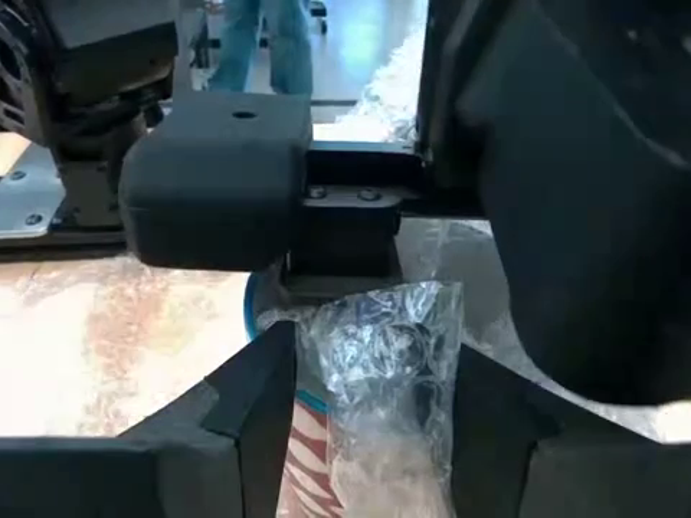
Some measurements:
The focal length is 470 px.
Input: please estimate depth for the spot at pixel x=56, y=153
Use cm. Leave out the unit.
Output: 24.6
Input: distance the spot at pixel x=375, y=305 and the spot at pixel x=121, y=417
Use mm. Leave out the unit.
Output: 165
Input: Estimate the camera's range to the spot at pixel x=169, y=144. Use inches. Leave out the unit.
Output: 4.0
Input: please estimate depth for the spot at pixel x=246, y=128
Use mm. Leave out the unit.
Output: 111
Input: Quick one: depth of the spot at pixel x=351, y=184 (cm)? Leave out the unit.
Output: 11.8
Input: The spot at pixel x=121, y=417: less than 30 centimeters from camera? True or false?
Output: true
